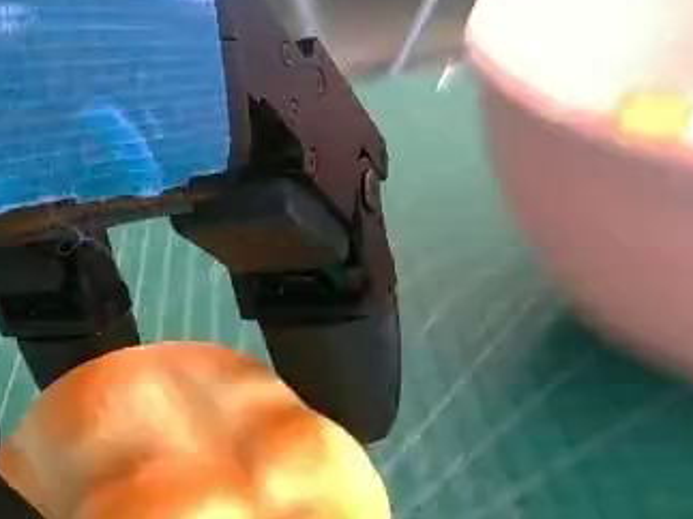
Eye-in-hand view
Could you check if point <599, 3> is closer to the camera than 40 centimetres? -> Yes
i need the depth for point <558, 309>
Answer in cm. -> 29.7
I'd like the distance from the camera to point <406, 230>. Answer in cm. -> 34.4
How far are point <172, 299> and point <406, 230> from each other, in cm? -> 9.9
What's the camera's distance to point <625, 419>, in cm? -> 25.2
